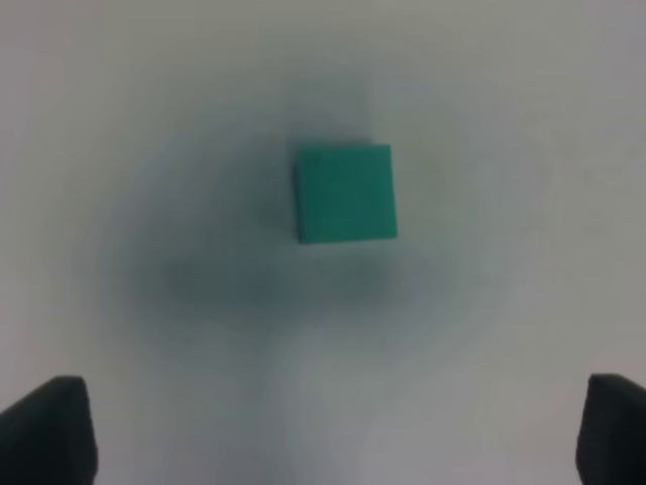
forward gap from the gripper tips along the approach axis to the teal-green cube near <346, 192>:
5.5 in
